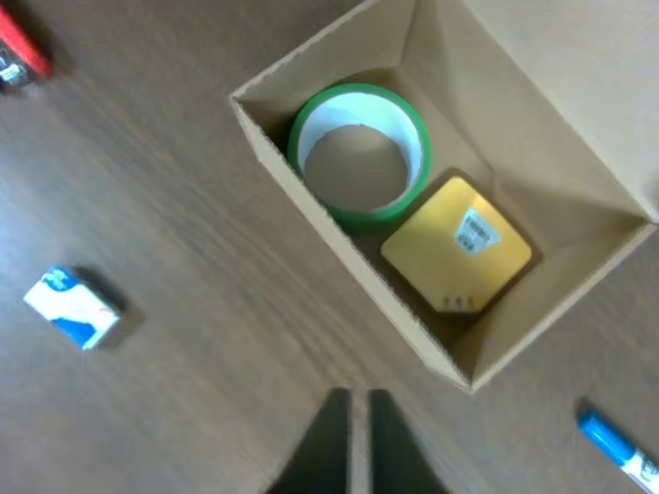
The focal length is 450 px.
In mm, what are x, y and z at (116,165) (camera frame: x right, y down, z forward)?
(-152, -59, 330)

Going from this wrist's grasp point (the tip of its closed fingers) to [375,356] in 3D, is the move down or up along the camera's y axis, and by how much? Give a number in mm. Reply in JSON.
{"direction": "down", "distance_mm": 42}

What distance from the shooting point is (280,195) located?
326 mm

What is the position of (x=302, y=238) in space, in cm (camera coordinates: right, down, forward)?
(-1.9, -0.6, 32.2)

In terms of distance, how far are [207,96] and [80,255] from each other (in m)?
0.145

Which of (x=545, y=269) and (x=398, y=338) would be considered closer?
(x=545, y=269)

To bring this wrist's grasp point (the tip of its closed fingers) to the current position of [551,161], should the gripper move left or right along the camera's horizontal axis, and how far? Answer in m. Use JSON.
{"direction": "right", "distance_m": 0.122}

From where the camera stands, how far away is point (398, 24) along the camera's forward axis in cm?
26.9

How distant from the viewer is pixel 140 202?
326mm

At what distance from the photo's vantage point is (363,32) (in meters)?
0.253

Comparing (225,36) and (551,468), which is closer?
(551,468)

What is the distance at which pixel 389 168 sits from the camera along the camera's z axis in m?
0.326

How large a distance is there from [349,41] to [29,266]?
0.263 m

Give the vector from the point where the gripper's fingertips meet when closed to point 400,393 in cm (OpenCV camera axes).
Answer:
(4.3, 6.7, 21.2)

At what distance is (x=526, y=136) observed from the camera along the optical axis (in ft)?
0.835

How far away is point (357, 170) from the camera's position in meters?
0.327

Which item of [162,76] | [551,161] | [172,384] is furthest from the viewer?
[162,76]

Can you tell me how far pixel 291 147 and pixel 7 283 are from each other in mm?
220

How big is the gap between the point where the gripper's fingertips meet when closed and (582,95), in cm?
20.6

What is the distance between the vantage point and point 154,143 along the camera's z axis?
0.332 m

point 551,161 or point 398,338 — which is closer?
point 551,161

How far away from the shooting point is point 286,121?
28.5 cm

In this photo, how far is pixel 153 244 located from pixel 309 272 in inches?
4.39

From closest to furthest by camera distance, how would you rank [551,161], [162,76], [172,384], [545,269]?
[551,161] → [545,269] → [172,384] → [162,76]

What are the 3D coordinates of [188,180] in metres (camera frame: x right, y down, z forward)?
(-0.101, -0.048, 0.328)

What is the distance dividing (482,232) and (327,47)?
15.9cm

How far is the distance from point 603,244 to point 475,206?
88 millimetres
